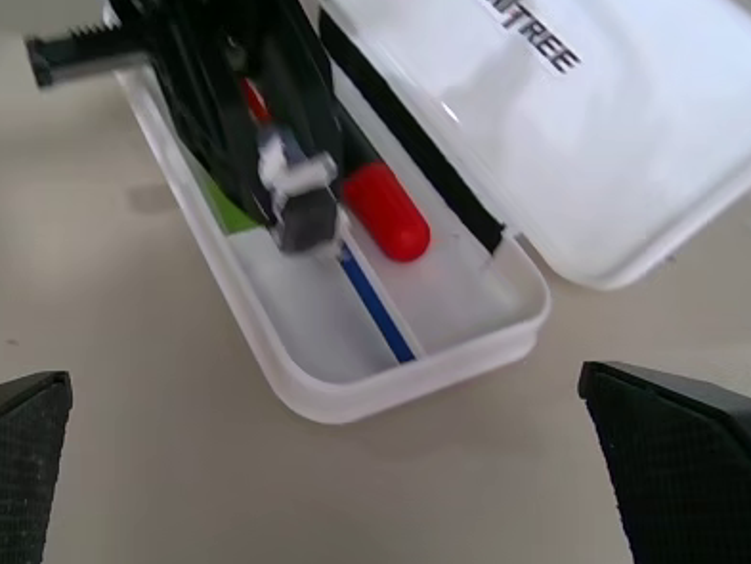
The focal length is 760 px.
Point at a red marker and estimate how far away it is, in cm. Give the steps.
Pixel: (388, 220)
Edges: (356, 171), (421, 256)
Apparent size = √((421 − 356)² + (256 − 171)²) = 107 px
Real size ≈ 3.6 cm
Depth = focal length × real size ÷ apparent size = 760 × 3.6 ÷ 107 = 25.6 cm
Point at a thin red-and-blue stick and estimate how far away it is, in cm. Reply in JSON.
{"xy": [375, 310], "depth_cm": 23.0}
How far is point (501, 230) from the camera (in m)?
0.246
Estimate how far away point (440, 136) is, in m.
0.268
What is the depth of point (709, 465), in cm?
7.5
